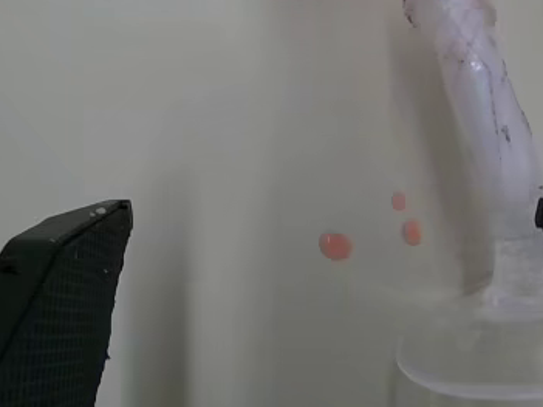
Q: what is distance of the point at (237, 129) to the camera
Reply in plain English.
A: Approximately 16.6cm.
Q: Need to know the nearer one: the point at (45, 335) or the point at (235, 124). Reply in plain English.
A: Should be the point at (45, 335).
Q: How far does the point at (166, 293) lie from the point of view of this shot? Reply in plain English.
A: Looks like 16.1cm.
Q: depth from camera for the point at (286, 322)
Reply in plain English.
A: Approximately 16.8cm.
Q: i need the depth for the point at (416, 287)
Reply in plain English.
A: Close to 17.6cm.
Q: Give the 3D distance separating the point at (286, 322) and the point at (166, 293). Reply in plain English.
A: Straight line: 3.4cm.
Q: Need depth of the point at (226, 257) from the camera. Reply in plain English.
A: Maybe 16.5cm.
